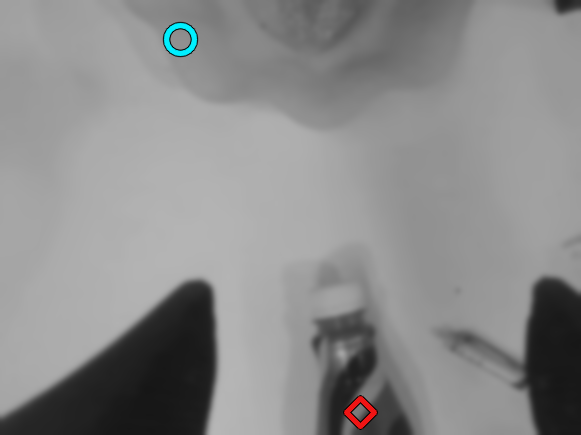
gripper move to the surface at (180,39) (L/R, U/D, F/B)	10.7 centimeters left, then 0.5 centimeters up, then 26.4 centimeters forward
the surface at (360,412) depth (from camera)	34.5 centimeters
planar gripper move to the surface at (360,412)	0.4 centimeters left, then 18.0 centimeters down
